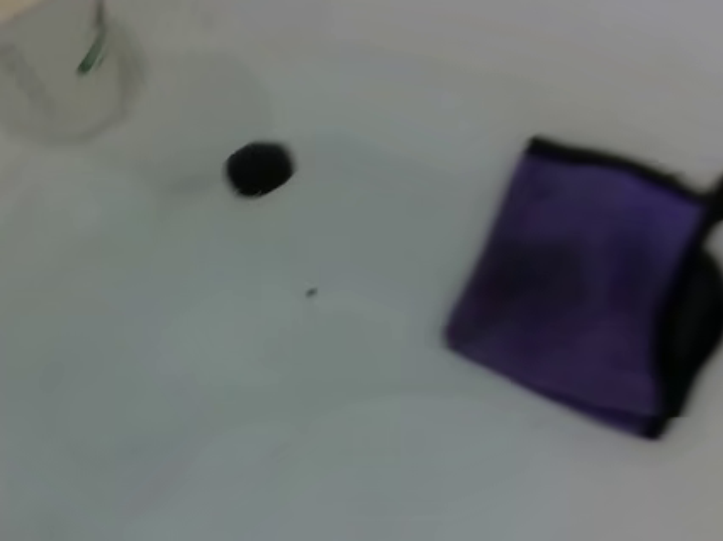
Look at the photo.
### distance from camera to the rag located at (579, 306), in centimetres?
48.3 centimetres

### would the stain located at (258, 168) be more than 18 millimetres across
yes

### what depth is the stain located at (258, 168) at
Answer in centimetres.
54.7 centimetres

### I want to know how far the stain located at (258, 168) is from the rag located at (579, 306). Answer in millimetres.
178 millimetres

